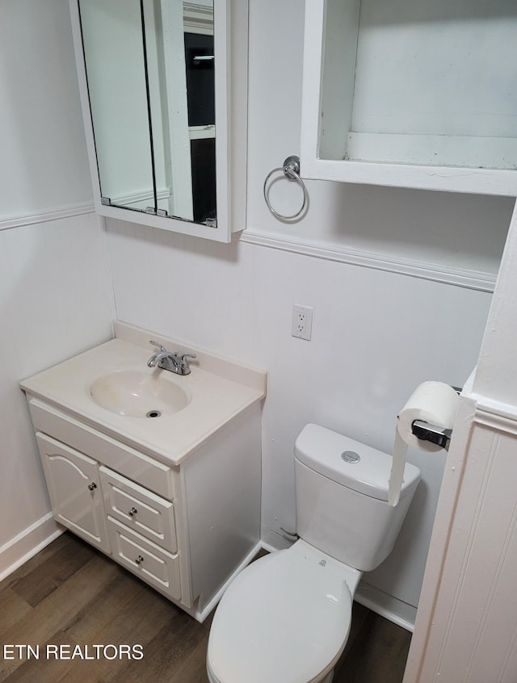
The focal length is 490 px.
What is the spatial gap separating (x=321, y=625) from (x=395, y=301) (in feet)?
2.89

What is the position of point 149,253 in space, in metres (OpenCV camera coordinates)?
(-0.39, -0.32, 1.78)

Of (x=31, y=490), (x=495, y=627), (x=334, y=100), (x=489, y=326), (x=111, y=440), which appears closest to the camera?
(x=489, y=326)

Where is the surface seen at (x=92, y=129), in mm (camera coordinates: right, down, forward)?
(-546, -698, 1622)

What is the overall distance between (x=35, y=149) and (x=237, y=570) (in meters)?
1.66

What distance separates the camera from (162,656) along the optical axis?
1.62 meters

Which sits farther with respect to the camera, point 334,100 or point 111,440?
point 111,440

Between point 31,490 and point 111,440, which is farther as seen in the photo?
point 31,490

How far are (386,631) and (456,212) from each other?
1.42 m

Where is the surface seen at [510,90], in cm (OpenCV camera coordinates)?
(52, -52, 101)

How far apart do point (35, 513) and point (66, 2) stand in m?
1.80

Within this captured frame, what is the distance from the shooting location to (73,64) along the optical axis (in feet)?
5.25

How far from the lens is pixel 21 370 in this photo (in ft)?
5.68

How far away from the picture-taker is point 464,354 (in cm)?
127

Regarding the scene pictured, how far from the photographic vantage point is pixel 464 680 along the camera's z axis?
945 millimetres

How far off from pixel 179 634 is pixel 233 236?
1.35 m

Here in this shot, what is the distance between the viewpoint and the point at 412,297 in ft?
4.26

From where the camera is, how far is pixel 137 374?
1834 mm

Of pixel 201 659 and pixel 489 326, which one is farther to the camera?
pixel 201 659

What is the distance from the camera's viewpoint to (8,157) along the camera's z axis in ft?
4.97

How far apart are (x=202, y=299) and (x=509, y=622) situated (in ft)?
4.08

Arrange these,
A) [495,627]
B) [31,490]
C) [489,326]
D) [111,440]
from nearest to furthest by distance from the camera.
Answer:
[489,326] < [495,627] < [111,440] < [31,490]

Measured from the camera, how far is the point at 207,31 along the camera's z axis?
1284 mm
